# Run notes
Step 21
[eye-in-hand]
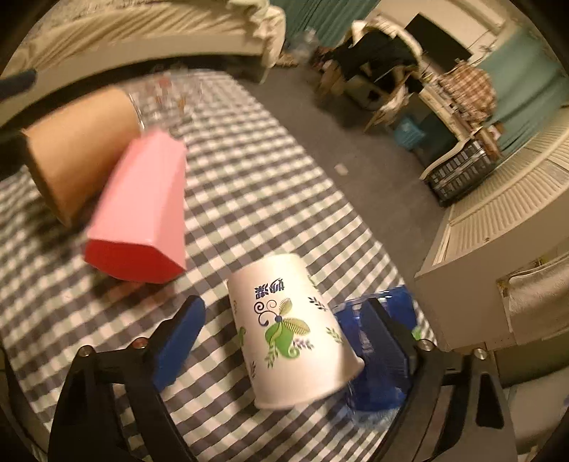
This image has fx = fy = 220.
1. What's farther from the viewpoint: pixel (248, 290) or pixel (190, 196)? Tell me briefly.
It's pixel (190, 196).
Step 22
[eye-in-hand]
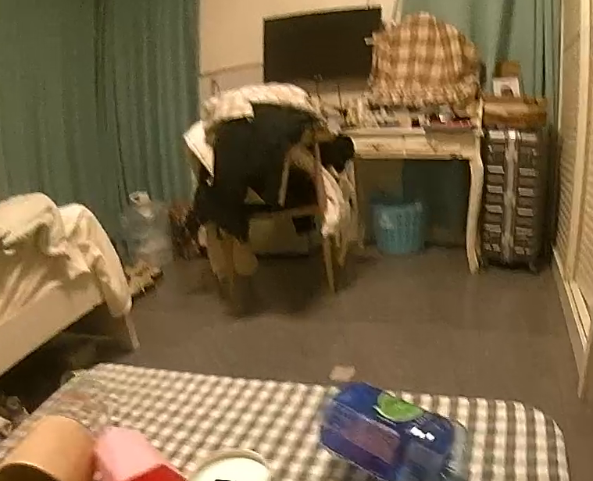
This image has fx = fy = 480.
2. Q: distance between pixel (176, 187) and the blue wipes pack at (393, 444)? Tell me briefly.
Looks like 3415 mm.
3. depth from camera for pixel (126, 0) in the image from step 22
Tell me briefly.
3353 mm, roughly.
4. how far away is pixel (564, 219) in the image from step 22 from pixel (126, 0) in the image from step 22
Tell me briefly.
It comes to 3499 mm.
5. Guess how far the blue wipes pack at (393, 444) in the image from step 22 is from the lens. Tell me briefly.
About 309 mm.
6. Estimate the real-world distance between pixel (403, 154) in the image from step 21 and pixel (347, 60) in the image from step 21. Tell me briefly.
Close to 1122 mm.
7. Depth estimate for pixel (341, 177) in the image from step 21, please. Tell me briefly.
I'd estimate 1171 mm.
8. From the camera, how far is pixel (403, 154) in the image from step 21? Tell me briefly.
Roughly 1801 mm.
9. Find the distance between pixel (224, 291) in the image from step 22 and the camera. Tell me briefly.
That's 2369 mm.
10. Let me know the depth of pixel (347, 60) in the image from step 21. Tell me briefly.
1042 mm from the camera.
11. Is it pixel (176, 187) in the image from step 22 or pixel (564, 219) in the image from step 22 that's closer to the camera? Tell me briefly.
Pretty sure it's pixel (564, 219) in the image from step 22.
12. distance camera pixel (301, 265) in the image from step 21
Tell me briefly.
I'd say 134 mm.
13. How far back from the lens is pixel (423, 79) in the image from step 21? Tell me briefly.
Looks like 1333 mm.
